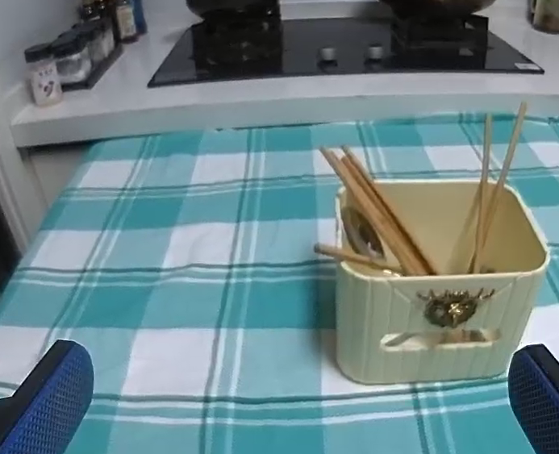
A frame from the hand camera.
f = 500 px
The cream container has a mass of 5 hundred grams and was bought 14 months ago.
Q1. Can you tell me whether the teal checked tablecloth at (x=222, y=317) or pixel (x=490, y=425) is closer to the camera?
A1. Pixel (x=490, y=425).

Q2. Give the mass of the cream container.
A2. 5 hundred grams

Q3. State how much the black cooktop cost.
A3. Can't tell from the photo.

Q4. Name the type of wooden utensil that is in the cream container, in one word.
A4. Chopsticks

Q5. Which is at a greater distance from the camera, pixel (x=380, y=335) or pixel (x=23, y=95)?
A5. Pixel (x=23, y=95).

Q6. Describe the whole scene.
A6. A cream container holding wooden chopsticks and a metal utensil stands on a teal and white checked cloth. Behind it is a pale counter with a black cooktop, cookware and some small jars. Two dark blue textured gripper fingers show at the lower corners.

